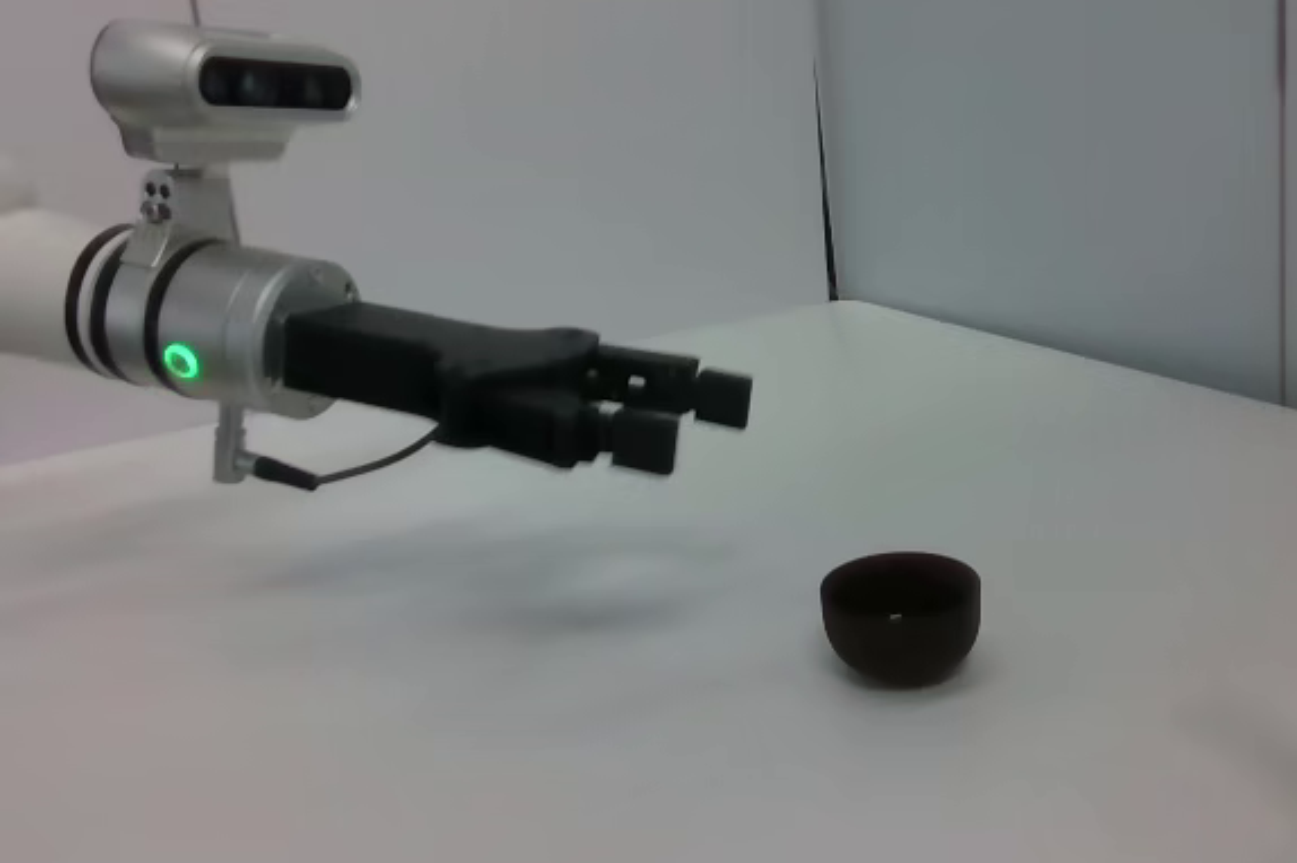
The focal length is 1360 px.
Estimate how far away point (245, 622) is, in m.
0.520
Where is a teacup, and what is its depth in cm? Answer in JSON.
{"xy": [902, 613], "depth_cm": 45.1}
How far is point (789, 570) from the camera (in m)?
0.524
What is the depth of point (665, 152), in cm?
91.2
